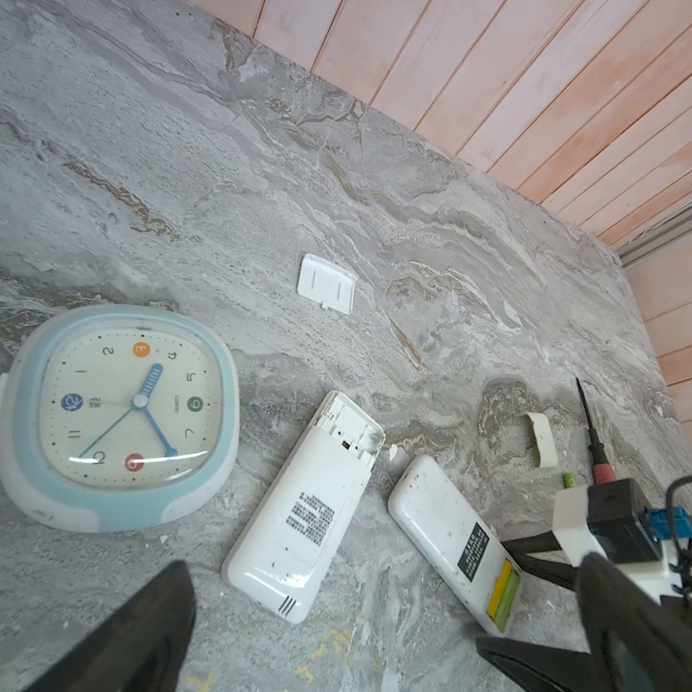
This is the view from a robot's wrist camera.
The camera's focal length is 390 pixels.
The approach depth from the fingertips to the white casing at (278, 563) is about 0.083 m.
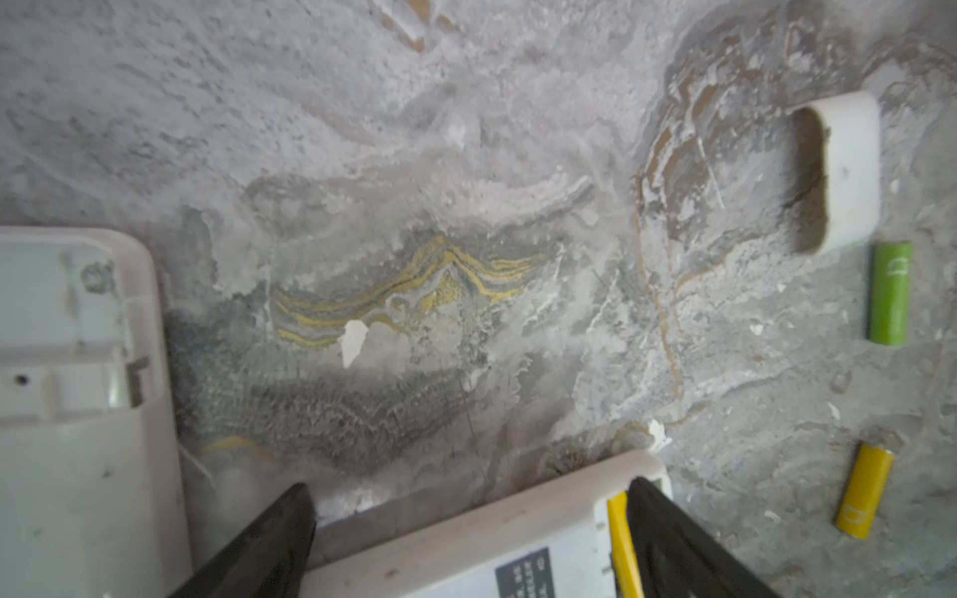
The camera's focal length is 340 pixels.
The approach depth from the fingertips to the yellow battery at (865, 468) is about 0.049 m.
